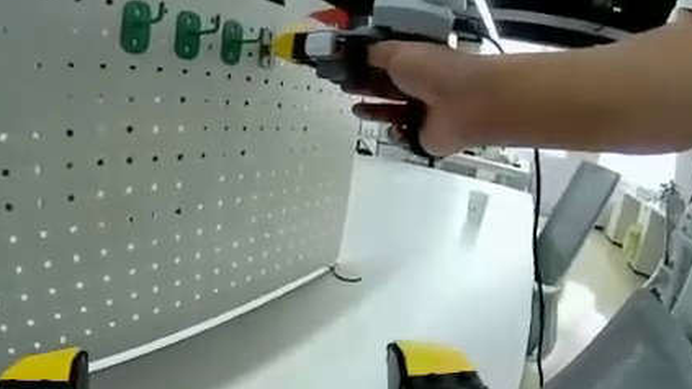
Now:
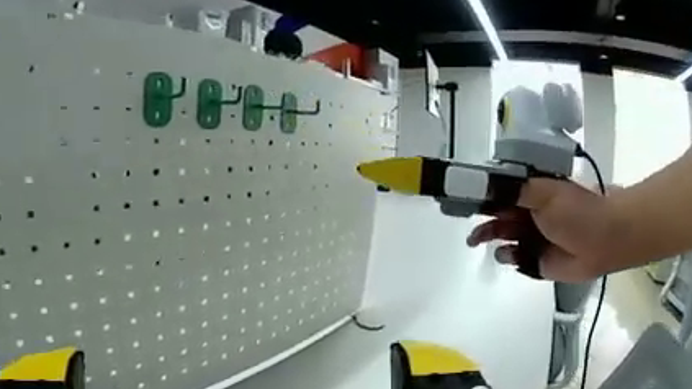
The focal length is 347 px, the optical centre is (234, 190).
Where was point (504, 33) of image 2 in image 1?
[498, 11]
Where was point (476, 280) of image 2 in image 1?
[456, 245]
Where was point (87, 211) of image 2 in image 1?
[60, 135]
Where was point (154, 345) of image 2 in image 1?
[125, 281]
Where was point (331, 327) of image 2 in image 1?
[308, 277]
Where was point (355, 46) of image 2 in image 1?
[344, 12]
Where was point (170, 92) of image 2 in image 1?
[149, 18]
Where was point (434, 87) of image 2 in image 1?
hidden
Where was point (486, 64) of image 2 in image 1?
[477, 40]
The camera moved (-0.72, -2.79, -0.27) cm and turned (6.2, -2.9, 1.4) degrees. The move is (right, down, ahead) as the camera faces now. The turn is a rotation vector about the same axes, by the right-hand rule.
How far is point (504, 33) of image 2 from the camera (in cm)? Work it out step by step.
Same point in image 1: (498, 11)
Lens distortion: too large to triangulate
Depth by eye ≈ 331.3 cm
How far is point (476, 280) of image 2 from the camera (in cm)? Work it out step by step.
Same point in image 1: (456, 245)
Lens distortion: too large to triangulate
Depth by eye ≈ 64.7 cm
